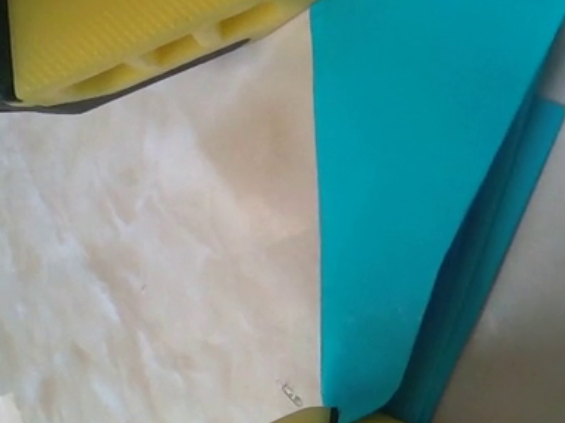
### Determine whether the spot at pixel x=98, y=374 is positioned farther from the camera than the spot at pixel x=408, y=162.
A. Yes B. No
A

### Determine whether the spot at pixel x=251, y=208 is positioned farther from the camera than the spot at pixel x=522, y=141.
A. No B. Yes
B

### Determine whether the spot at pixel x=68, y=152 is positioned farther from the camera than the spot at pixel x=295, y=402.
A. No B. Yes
B

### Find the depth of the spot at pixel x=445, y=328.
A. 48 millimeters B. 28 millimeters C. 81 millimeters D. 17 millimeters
C

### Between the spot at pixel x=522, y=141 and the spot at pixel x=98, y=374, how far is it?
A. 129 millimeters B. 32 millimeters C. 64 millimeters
A

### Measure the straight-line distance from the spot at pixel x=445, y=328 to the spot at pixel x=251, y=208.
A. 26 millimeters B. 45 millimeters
B

